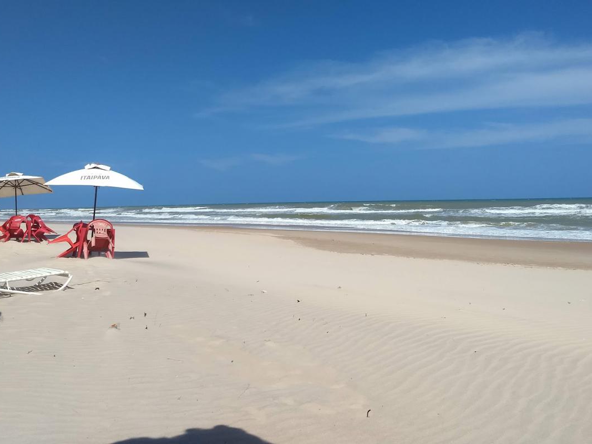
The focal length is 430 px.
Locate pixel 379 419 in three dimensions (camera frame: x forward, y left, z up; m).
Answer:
(3.21, -0.62, -1.47)

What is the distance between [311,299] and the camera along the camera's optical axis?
6464 mm

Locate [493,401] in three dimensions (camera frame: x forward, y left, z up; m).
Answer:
(3.59, -1.62, -1.48)

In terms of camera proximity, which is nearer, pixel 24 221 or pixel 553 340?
pixel 553 340

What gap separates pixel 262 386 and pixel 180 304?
249cm

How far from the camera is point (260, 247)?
13962 mm

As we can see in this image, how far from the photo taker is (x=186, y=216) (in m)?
39.9

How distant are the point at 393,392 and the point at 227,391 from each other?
4.62ft

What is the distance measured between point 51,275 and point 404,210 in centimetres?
4034

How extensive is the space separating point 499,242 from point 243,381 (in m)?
15.3

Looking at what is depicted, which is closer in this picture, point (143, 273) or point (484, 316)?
point (484, 316)

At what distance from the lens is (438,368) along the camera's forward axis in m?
4.18

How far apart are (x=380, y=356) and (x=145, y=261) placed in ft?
21.7

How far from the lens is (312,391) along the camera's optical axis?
11.7 feet

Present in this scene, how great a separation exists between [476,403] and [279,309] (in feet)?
9.40

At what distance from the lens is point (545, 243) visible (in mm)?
16077

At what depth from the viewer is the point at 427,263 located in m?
11.0

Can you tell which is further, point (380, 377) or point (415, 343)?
point (415, 343)

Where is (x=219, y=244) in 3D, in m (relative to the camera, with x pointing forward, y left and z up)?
(14.53, 2.61, -0.77)

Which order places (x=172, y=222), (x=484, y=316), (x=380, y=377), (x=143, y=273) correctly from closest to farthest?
(x=380, y=377)
(x=484, y=316)
(x=143, y=273)
(x=172, y=222)

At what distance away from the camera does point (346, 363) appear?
13.8ft

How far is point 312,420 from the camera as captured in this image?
10.3 ft

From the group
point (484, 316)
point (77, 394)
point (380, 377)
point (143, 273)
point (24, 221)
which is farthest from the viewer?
point (24, 221)
